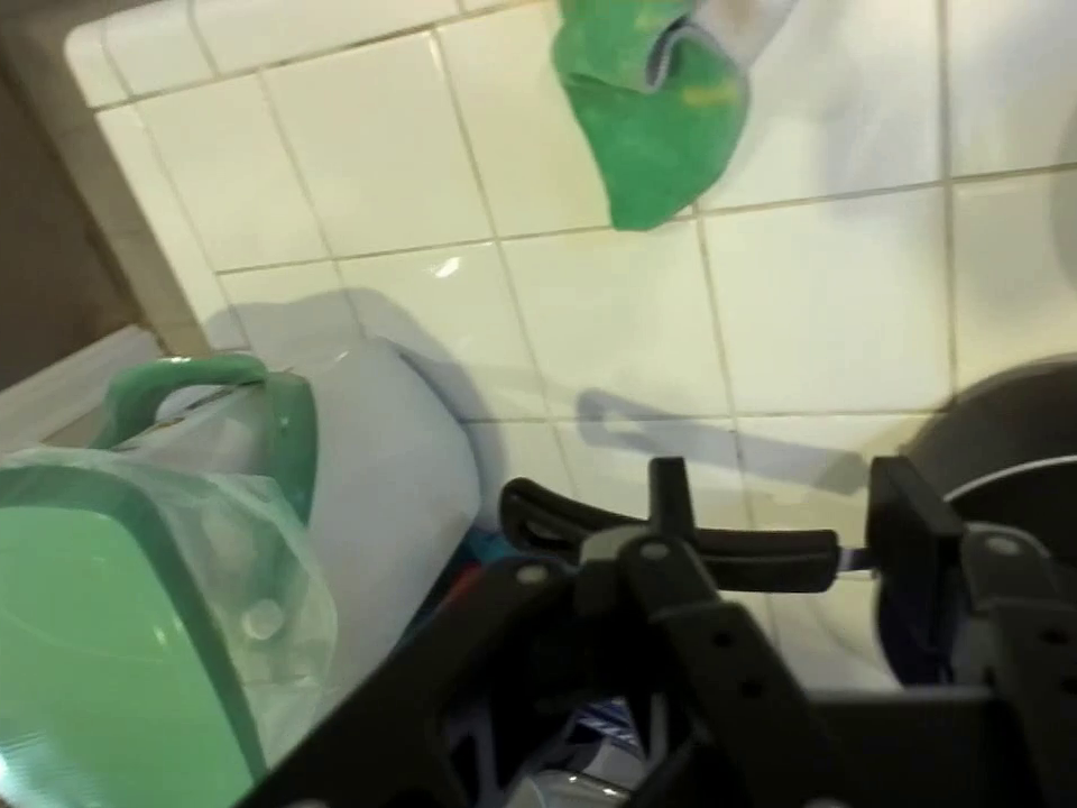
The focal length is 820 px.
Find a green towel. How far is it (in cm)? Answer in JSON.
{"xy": [656, 88], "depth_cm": 31.5}
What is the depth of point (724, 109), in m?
0.343
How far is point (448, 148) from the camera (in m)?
0.427
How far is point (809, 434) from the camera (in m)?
0.443
